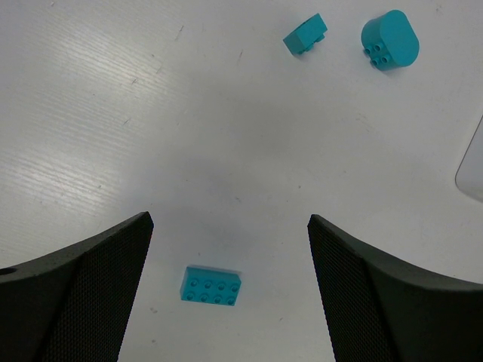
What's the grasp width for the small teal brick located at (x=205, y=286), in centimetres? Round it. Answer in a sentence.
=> Width-wise, the small teal brick located at (x=205, y=286) comes in at 4cm.
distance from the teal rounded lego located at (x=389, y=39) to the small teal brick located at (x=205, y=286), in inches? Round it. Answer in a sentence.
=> The 3D distance between the teal rounded lego located at (x=389, y=39) and the small teal brick located at (x=205, y=286) comes to 13in.
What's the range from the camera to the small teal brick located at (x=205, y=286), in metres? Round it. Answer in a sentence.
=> Seen from the camera, the small teal brick located at (x=205, y=286) lies at a depth of 0.32m.
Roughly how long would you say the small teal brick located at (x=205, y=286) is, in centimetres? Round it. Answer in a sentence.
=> The maximum extent of the small teal brick located at (x=205, y=286) is roughly 6cm.
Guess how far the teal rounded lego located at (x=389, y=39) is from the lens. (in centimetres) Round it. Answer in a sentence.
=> In this image, the depth of the teal rounded lego located at (x=389, y=39) is roughly 31cm.
